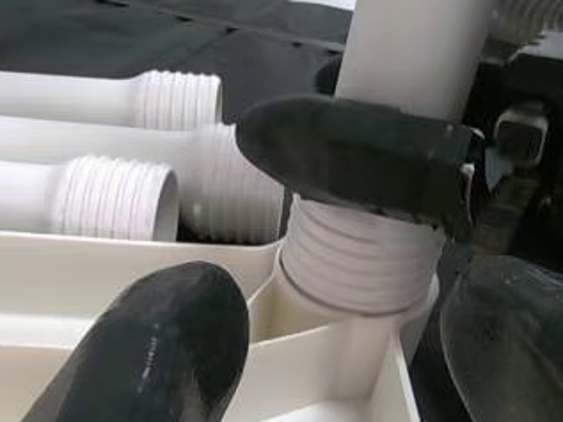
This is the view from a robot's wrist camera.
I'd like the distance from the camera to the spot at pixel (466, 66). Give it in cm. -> Around 16.8 centimeters.
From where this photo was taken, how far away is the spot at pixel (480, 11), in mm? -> The spot at pixel (480, 11) sits about 163 millimeters away.
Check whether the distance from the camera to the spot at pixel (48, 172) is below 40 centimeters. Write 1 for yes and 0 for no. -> 1
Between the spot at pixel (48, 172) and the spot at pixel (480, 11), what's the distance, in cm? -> The distance is about 15.1 centimeters.
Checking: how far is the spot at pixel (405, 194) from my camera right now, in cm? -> About 16.0 centimeters from the camera.
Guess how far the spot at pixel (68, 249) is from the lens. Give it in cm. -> It's roughly 21.7 centimeters from the lens.
